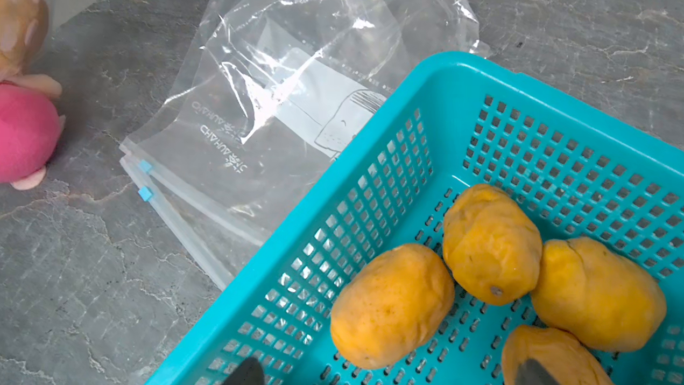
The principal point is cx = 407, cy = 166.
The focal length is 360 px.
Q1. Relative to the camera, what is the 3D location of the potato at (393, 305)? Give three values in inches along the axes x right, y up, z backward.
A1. (0.0, -3.2, -9.1)

